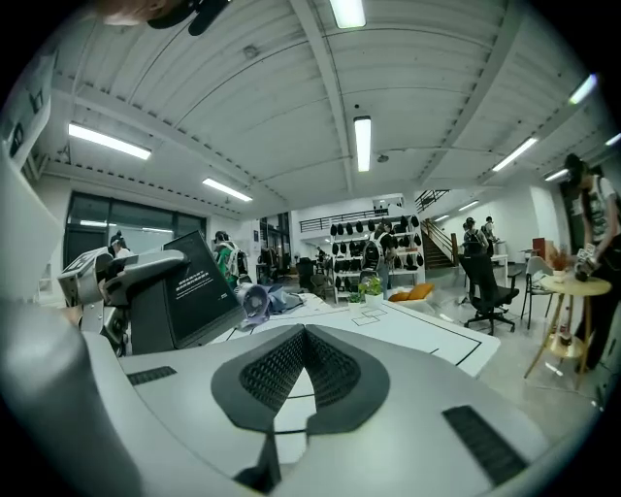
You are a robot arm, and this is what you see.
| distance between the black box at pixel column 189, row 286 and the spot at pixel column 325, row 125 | 2.40 m |
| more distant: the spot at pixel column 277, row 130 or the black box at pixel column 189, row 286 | The spot at pixel column 277, row 130 |
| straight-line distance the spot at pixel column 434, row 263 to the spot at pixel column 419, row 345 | 6.08 m |
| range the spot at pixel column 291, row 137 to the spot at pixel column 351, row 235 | 2.23 m |
